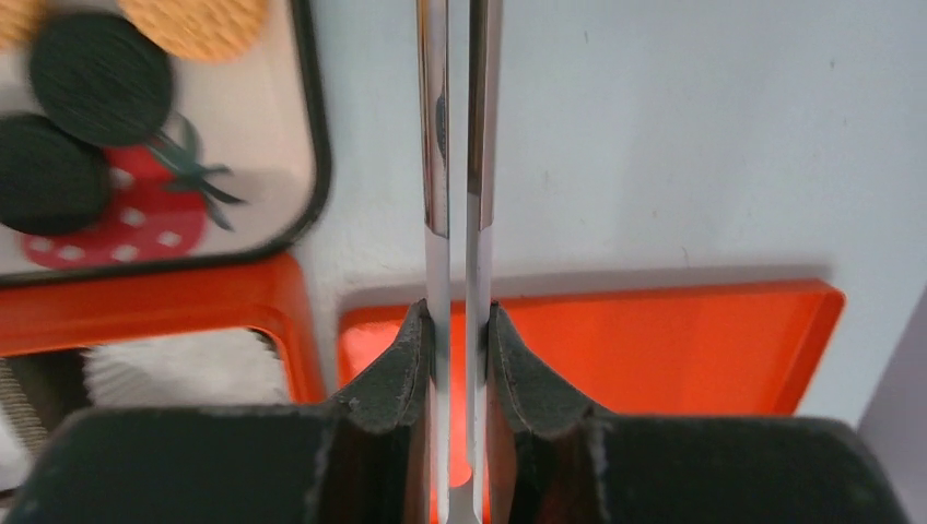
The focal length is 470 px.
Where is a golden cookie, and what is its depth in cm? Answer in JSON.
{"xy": [203, 30], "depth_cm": 16.6}
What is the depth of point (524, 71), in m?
0.211
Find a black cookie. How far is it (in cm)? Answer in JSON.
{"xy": [101, 75], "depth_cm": 16.5}
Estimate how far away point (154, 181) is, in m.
0.195
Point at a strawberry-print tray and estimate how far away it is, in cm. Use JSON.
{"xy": [220, 186], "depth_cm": 20.2}
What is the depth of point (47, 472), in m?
0.031
